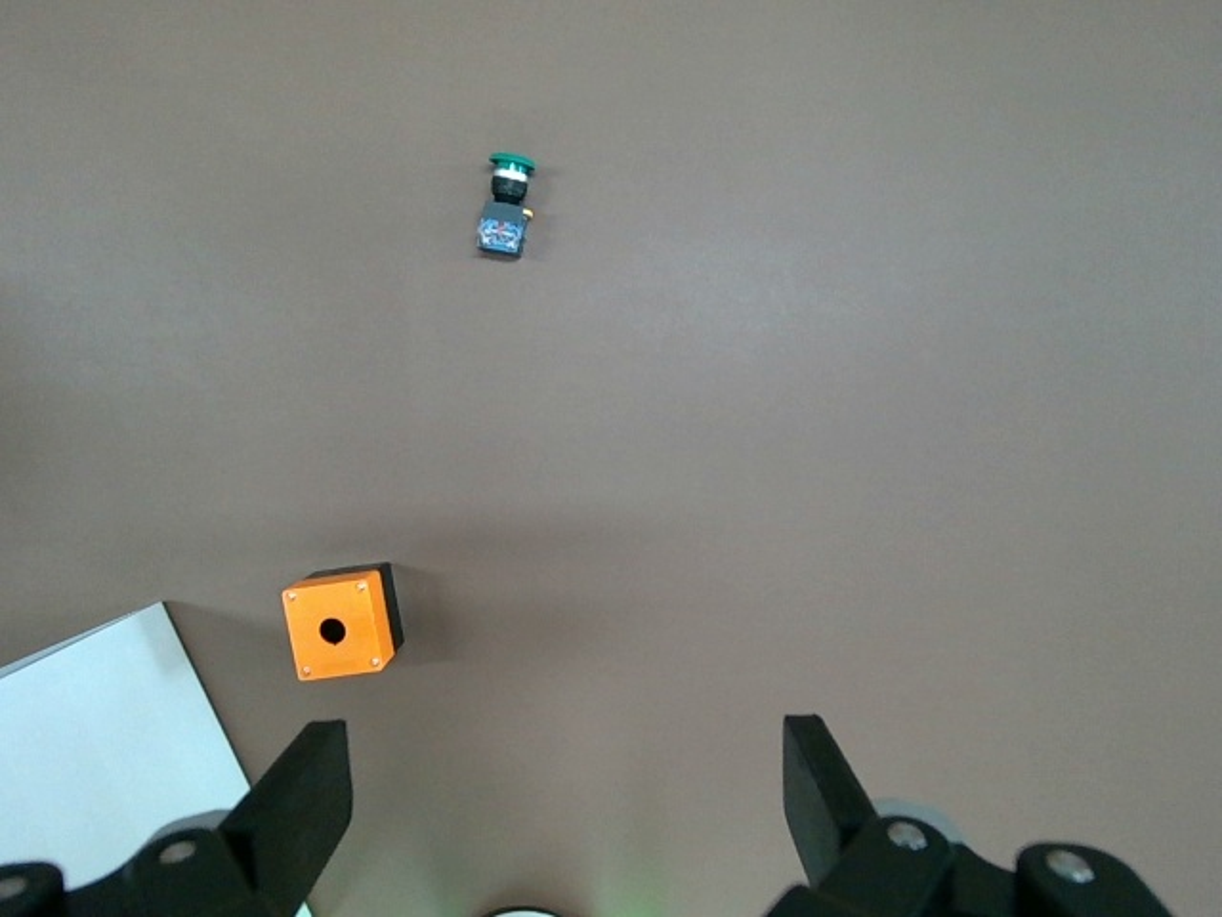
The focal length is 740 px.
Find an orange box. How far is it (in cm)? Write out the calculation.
Pixel: (340, 612)
Edges: (334, 569), (352, 672)
Size in pixels = √((352 - 334)² + (672 - 569)²) = 105 px
Actual size ≈ 8.7 cm
Depth = focal length · actual size / size in pixels = 740 · 8.7 / 105 = 61.3 cm
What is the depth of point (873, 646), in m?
0.664
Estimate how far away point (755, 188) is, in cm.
62.3
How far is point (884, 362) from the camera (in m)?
0.637
